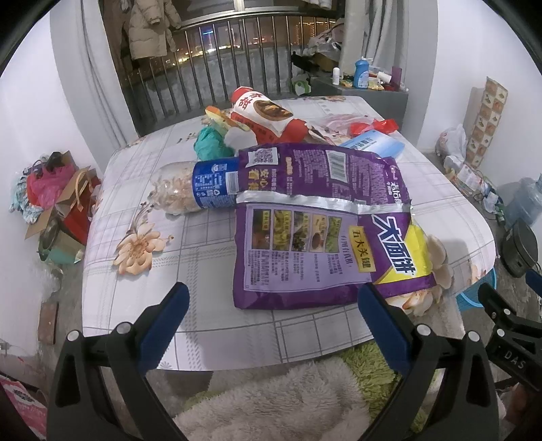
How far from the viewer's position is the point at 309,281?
169mm

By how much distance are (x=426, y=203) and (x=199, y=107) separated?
2.385 m

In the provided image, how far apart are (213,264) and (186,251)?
39 mm

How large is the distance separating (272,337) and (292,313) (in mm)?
28

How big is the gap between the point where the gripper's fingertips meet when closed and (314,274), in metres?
0.056

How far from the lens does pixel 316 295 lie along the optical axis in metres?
0.164

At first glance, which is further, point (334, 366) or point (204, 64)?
point (204, 64)

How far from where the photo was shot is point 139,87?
4.971 ft

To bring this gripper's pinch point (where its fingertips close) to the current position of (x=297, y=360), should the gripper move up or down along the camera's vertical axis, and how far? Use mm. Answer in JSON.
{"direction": "down", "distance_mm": 79}

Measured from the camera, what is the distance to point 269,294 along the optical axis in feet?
0.546

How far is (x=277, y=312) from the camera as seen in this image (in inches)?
6.88

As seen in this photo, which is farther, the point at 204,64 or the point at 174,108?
the point at 174,108

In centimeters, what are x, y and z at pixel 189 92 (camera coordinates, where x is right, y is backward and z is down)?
(-88.5, -178.1, -147.0)

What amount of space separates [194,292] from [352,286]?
149mm

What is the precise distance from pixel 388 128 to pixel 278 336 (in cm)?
41.3

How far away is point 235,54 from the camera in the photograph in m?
1.571

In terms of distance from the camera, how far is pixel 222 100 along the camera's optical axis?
195.3 centimetres

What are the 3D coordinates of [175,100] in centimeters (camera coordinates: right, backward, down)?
(-105.1, -180.2, -139.8)

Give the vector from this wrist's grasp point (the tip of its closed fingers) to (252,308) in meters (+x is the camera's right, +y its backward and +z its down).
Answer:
(-0.016, -0.042, 0.036)

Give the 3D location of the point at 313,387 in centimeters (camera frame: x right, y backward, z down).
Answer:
(3.6, -13.6, 13.6)

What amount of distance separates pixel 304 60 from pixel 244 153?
5.720 ft

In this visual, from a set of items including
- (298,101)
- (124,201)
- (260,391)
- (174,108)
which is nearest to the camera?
(260,391)

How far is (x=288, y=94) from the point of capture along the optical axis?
1956 mm

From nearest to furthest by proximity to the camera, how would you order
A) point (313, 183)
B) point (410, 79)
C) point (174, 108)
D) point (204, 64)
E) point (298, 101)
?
point (313, 183) < point (298, 101) < point (410, 79) < point (204, 64) < point (174, 108)

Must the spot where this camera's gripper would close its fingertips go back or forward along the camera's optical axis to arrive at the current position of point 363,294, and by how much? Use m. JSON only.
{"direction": "back", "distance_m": 0.031}

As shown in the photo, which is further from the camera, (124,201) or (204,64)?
(204,64)

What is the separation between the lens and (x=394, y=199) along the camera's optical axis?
0.215 m
